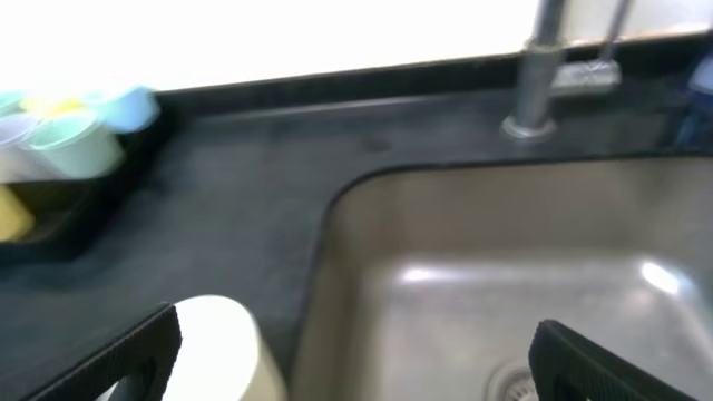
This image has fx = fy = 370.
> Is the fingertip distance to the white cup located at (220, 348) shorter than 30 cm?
Yes.
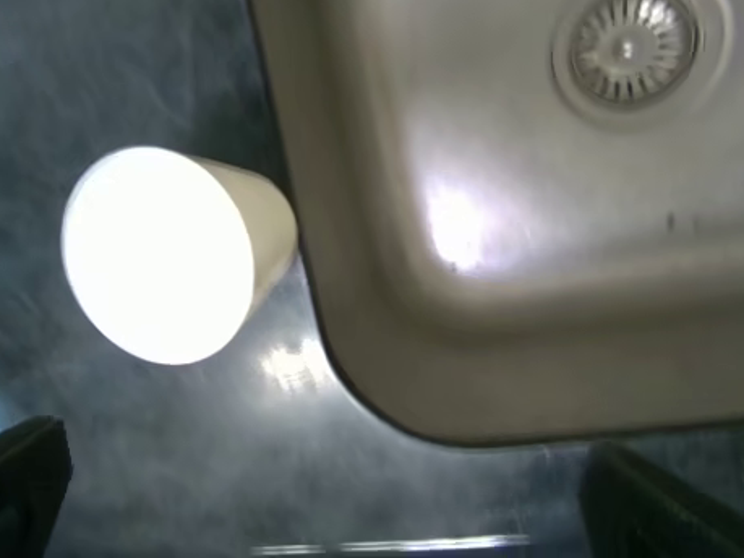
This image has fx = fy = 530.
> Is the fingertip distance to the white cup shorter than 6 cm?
No.
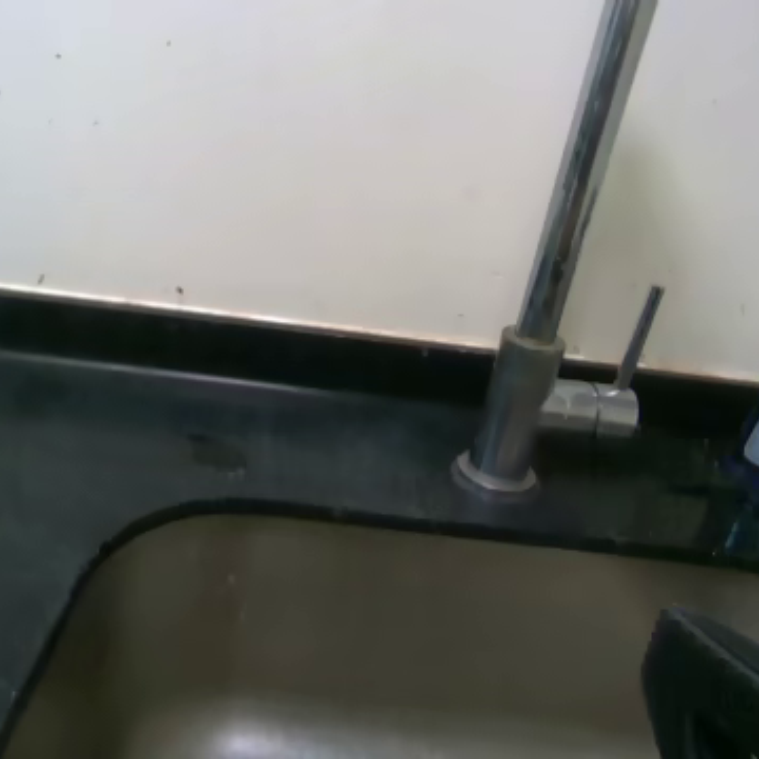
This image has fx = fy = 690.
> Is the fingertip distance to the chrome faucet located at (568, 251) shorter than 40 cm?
Yes.
